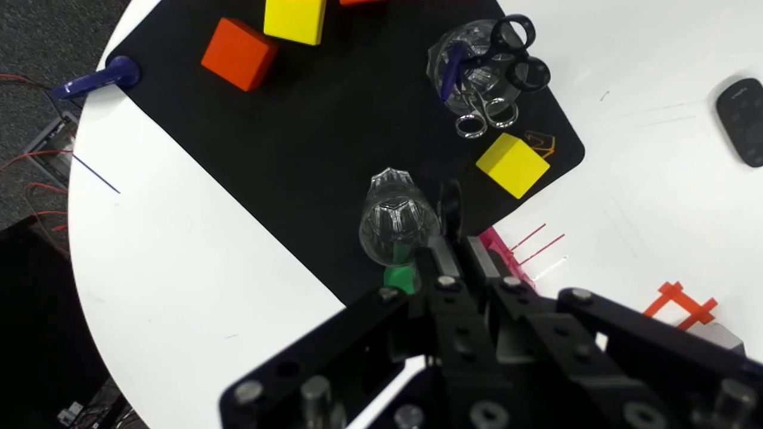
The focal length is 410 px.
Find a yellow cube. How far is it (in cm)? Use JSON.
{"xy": [509, 162], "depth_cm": 44.2}
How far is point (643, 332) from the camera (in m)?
0.103
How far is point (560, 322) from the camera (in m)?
0.100
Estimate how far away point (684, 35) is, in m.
0.445
